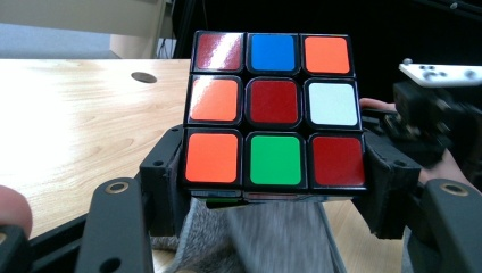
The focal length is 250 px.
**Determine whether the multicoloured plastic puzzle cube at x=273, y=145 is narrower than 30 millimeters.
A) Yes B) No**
B)

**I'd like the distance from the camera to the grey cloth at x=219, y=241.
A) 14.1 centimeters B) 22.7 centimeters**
B)

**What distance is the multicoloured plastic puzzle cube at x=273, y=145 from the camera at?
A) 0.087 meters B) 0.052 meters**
A)

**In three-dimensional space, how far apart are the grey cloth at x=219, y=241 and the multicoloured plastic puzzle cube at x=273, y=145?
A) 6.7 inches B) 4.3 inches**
A)

